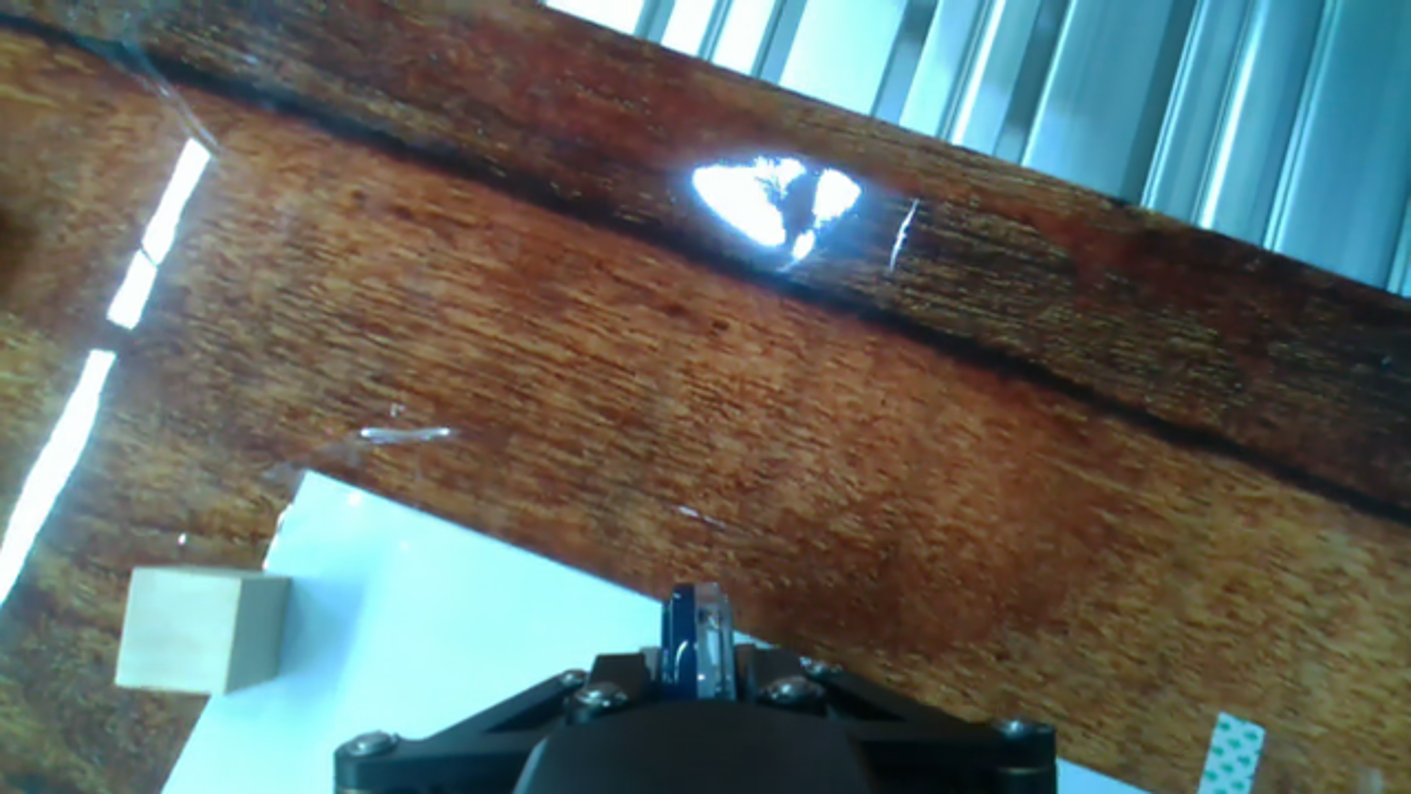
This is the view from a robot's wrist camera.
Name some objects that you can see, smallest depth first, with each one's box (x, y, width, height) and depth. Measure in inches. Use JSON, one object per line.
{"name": "beige cube block", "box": [115, 567, 174, 128], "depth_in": 10.1}
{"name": "white paper sheet", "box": [165, 474, 494, 320], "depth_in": 11.3}

